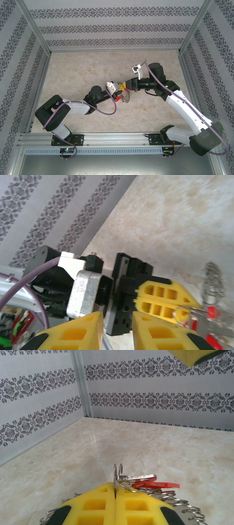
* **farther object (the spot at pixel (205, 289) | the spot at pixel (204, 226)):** spot at pixel (204, 226)
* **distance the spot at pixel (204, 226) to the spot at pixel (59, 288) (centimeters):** 36.7
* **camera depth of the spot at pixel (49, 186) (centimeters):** 58.9
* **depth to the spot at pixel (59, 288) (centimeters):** 19.6
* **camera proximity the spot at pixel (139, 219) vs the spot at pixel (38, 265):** spot at pixel (38, 265)
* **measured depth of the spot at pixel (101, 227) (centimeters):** 70.9
